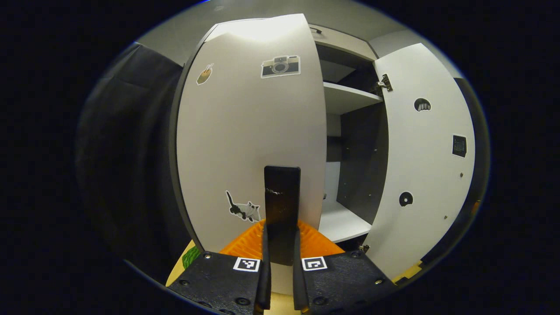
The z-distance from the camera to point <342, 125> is 49.6 cm.
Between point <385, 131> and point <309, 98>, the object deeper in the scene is point <385, 131>.
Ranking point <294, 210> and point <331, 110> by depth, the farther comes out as point <331, 110>.
